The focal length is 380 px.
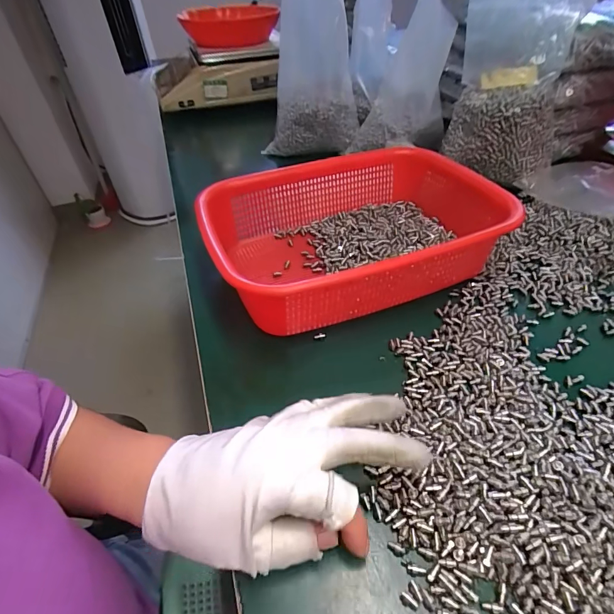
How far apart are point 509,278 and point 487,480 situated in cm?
23.0

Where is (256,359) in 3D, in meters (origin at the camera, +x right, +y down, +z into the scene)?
(-0.045, 0.048, 0.341)

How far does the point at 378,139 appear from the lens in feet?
2.006

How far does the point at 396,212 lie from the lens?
48.7 cm

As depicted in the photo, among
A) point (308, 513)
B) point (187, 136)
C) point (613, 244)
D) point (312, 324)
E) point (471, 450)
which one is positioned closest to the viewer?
point (308, 513)

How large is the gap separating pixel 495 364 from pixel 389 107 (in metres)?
0.443

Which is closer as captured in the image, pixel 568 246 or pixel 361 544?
pixel 361 544

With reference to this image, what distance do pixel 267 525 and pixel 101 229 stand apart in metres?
2.691

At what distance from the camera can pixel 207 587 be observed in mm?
347

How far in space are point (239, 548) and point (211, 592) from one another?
22.4cm

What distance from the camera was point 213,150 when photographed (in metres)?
0.940

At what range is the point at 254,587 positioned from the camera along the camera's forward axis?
0.205 metres

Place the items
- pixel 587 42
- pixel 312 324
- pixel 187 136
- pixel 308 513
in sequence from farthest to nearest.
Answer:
pixel 187 136
pixel 587 42
pixel 312 324
pixel 308 513

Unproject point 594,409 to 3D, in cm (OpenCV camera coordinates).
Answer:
(20.8, 7.4, 27.2)

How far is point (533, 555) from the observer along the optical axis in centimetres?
19.8

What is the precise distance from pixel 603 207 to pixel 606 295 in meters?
0.132

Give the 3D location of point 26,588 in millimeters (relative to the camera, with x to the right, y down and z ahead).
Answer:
(-138, 139, 182)

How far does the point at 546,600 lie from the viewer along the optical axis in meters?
0.187

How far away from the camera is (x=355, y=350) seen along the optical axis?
0.334 metres

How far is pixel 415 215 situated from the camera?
476 mm

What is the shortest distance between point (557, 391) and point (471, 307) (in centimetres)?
10.4

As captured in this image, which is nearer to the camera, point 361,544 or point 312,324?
point 361,544
